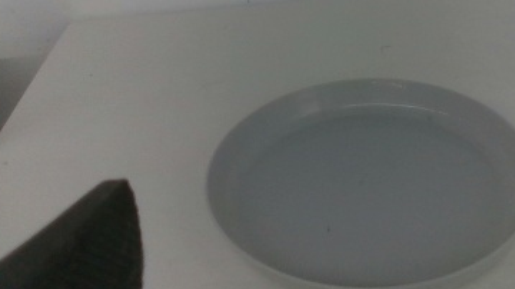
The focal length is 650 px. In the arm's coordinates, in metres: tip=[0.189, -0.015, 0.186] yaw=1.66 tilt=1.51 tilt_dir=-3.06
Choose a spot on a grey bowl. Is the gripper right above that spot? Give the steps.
Grey bowl: pixel (374, 180)
Going straight down, the gripper lands: below the picture
Gap right in the picture ≈ 0.021 m
Gap up in the picture ≈ 0.221 m
Picture right, in the arm's axes = (cos(yaw), sin(yaw)) = (cos(1.66), sin(1.66)) = (-0.089, 0.996)
Picture up, in the arm's axes = (-sin(yaw), cos(yaw)) = (-0.996, -0.089)
Move = gap right × picture right + gap up × picture up = 0.021 × (-0.089, 0.996) + 0.221 × (-0.996, -0.089) = (-0.222, 0.001) m
New position = tip + move = (0.189, -0.015) + (-0.222, 0.001) = (-0.033, -0.014) m
Length of the move = √((-0.222)² + 0.001²) = 0.222 m
Lined up (within 0.02 m)? 0.222 ≥ 0.02, so no
